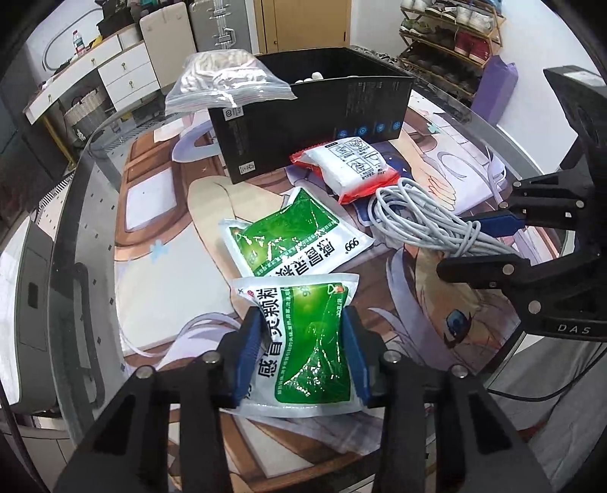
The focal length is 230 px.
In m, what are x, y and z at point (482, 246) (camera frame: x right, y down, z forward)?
(0.106, -0.003, 0.107)

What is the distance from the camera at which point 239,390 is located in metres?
0.068

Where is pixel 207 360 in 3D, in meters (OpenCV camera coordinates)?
(-0.034, 0.039, 0.074)

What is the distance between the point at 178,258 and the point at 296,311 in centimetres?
9.5

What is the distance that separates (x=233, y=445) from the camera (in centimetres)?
9.3

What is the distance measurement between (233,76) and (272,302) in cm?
13.7

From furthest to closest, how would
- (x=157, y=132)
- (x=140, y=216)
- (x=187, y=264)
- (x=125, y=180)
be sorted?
(x=157, y=132)
(x=125, y=180)
(x=140, y=216)
(x=187, y=264)

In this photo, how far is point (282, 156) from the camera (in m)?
0.176

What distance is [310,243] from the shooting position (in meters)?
0.142

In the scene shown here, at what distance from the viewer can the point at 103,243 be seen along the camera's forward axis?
68.3cm

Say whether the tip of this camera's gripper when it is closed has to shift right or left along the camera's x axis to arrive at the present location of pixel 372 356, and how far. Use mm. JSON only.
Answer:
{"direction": "right", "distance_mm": 26}

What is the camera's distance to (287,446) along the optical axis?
0.306 ft

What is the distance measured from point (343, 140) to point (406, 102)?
84mm

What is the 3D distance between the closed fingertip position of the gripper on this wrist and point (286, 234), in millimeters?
47

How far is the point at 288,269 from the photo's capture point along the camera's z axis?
5.28 inches

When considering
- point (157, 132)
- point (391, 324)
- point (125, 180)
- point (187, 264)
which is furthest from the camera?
point (157, 132)

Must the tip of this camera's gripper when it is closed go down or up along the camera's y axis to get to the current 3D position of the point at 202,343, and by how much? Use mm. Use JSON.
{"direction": "down", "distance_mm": 19}

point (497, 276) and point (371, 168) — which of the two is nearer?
point (497, 276)

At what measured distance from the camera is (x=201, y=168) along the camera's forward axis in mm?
194

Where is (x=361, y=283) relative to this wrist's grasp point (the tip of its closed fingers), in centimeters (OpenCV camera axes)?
(3.6, -1.5, 0.8)

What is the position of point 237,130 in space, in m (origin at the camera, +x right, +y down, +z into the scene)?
(-0.044, -0.082, 0.139)

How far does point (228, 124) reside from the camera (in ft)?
0.433

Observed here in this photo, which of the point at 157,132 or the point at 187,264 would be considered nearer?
the point at 187,264

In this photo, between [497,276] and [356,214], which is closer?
[497,276]

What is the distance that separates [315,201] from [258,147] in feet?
0.200

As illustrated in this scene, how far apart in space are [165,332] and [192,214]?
0.302ft

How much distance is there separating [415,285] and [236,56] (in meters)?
0.208
